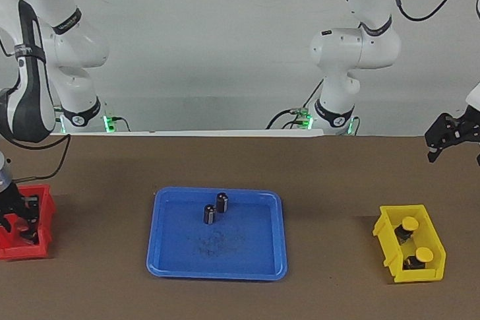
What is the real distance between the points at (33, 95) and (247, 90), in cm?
127.6
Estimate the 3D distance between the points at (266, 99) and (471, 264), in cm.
120.8
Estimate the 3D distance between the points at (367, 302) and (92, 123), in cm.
97.0
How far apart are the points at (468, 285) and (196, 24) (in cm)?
130.2
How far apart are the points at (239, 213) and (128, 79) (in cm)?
103.7
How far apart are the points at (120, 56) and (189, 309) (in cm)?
122.1
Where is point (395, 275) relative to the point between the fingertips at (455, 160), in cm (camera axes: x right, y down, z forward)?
-2.4, 24.6, 18.8
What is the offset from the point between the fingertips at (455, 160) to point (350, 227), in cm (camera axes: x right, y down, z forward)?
-9.6, 13.8, 28.8
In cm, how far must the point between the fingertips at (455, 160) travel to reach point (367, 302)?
36.4
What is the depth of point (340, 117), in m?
1.299
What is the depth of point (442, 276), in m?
0.948
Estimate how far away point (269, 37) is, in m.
1.660
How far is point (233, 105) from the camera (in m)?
1.944
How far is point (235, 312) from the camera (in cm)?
91.8
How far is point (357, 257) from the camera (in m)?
1.004
